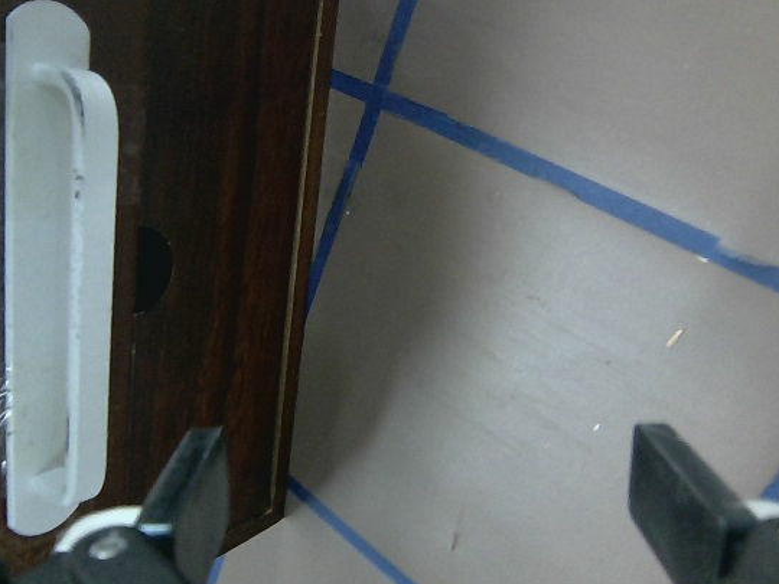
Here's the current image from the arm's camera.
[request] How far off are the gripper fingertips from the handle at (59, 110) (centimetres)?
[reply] Approximately 16.7cm.
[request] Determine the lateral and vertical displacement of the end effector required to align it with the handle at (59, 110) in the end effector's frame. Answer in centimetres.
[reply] 12.1cm left, 7.8cm up.
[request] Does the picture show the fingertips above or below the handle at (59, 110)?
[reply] Below.
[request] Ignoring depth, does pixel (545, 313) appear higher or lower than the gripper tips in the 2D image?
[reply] Higher.
